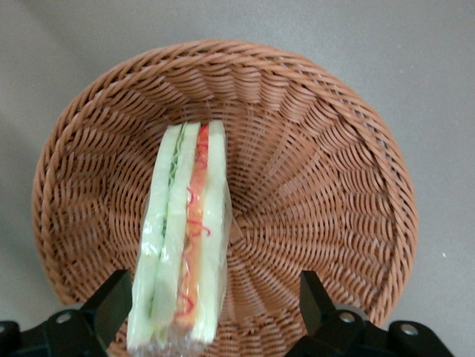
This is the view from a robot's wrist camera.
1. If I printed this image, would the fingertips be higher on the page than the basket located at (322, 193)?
No.
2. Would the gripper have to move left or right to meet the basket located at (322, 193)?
I'd say right.
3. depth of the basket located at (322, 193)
The basket located at (322, 193) sits about 9.8 in away.
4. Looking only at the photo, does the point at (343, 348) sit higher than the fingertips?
No.
